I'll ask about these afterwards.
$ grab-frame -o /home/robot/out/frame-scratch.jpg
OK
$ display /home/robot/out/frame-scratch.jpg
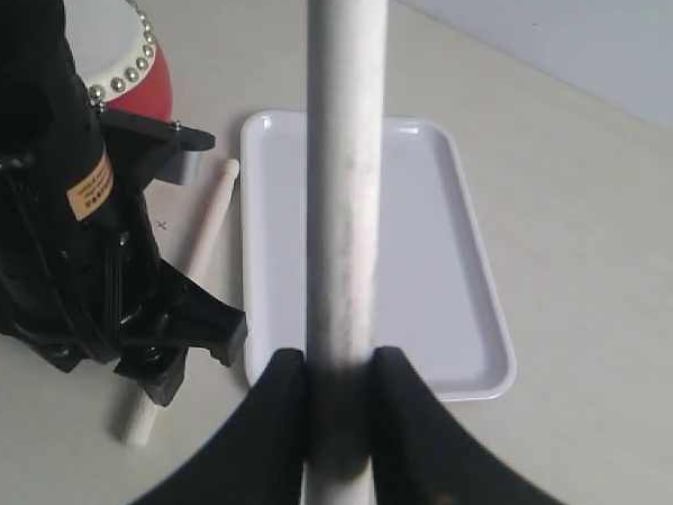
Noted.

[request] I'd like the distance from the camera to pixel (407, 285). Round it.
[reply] It's roughly 0.43m from the lens.
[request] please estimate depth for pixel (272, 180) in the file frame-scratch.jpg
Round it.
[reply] Maybe 0.46m.
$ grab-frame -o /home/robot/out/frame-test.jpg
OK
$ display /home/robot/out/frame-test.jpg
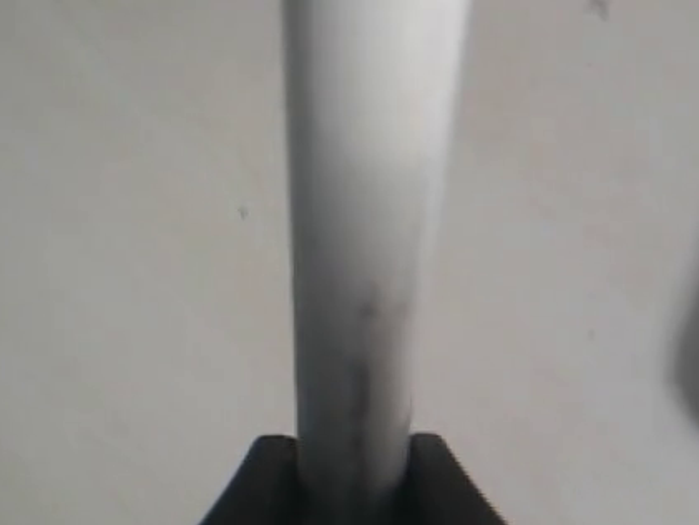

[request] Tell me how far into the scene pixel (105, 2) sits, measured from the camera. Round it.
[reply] That's 0.29m.
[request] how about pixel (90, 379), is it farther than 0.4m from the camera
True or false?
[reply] false
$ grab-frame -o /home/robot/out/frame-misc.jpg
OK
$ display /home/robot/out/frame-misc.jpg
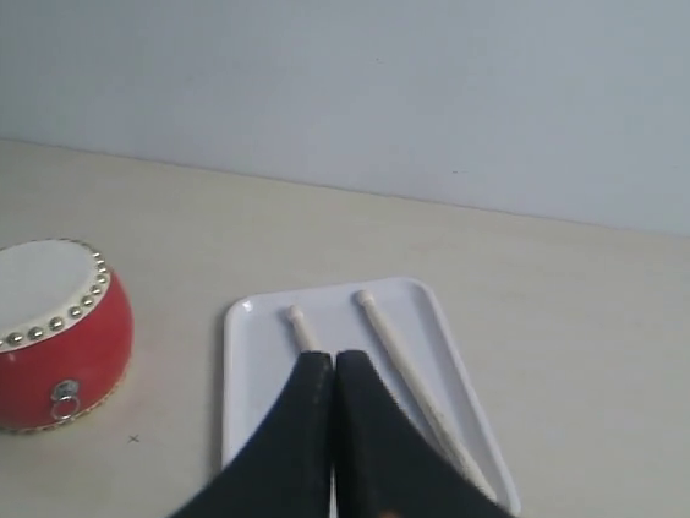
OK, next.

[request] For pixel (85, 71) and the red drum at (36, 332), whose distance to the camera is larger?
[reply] Pixel (85, 71), it's more distant.
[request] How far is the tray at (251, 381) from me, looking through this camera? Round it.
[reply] It's roughly 0.50m from the lens.
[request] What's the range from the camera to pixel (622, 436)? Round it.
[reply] The depth is 0.46m.
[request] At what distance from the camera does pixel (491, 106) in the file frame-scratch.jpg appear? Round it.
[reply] The camera is 0.55m from pixel (491, 106) in the file frame-scratch.jpg.
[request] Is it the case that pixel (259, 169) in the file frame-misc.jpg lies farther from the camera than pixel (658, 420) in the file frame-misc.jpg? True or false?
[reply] true
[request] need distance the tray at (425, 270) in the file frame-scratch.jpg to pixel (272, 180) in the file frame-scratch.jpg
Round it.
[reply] About 0.14m apart.
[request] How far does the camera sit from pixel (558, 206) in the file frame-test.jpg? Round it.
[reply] I'd say 0.28m.
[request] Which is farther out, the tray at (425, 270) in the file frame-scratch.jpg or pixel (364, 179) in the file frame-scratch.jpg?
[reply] The tray at (425, 270) in the file frame-scratch.jpg, by depth.
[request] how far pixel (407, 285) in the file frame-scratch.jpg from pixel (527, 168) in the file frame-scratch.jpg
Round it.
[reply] It's about 0.18m.
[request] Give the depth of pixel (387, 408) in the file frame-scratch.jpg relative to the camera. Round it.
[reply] It's about 0.09m away.
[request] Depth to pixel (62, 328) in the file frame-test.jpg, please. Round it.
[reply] It's 0.32m away.
